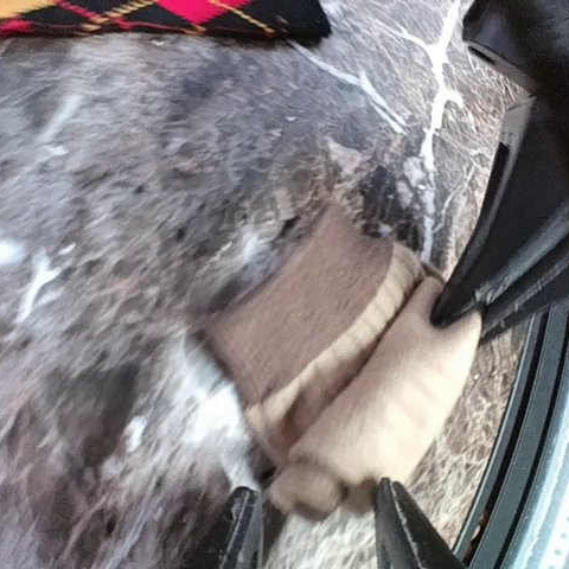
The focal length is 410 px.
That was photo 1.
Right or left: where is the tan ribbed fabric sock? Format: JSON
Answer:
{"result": "right"}
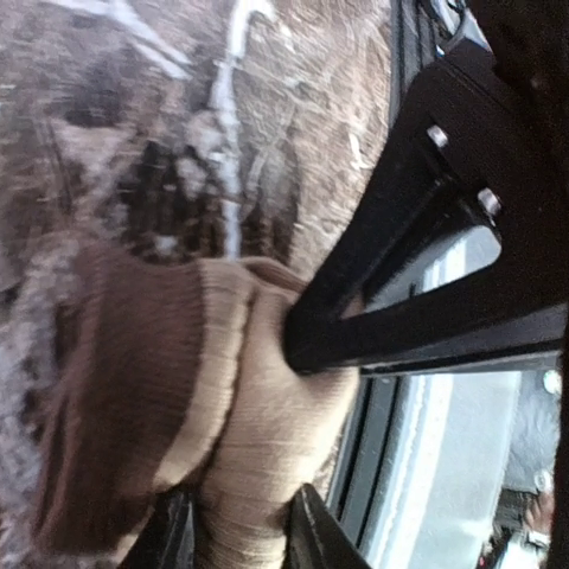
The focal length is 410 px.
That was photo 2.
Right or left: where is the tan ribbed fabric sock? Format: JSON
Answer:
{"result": "left"}
